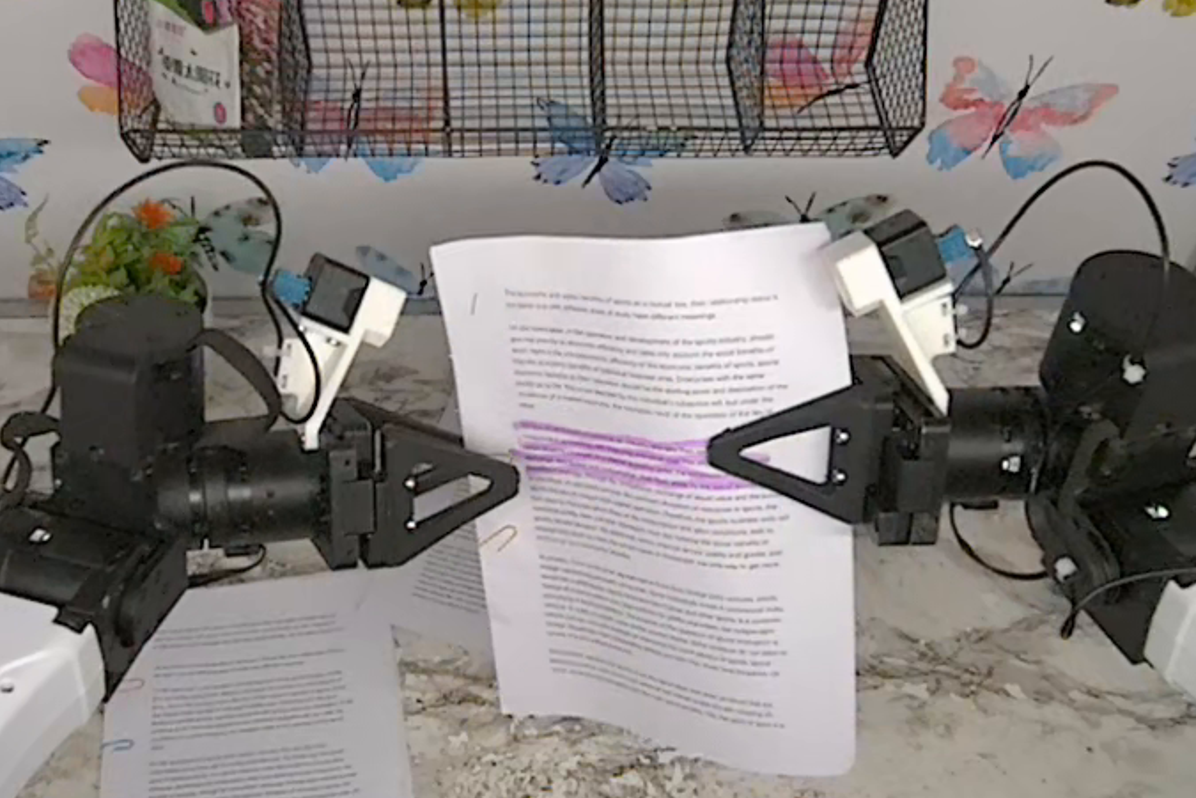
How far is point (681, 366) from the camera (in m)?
0.649
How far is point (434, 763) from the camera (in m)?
0.950
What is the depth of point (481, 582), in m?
0.765
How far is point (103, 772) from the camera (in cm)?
94.1
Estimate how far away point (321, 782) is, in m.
0.938
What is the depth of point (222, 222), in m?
1.200
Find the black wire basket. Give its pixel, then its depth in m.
(399, 13), 1.001 m
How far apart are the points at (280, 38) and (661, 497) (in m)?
0.431
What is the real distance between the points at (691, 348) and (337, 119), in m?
0.572
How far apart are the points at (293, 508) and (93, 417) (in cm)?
11.0
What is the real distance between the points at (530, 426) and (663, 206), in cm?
53.7
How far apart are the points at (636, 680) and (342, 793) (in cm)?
28.3
